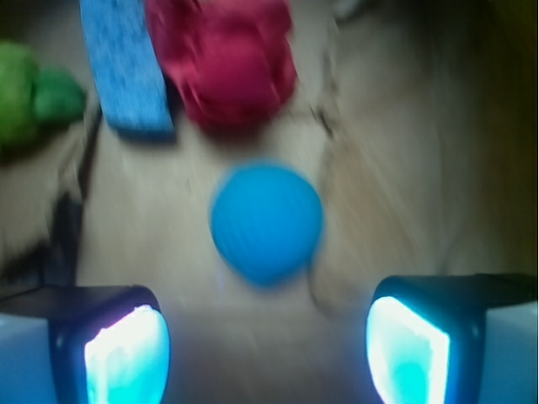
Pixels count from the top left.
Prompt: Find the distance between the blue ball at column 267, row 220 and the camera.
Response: I'd estimate 84 mm.

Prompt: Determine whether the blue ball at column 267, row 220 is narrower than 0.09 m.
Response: yes

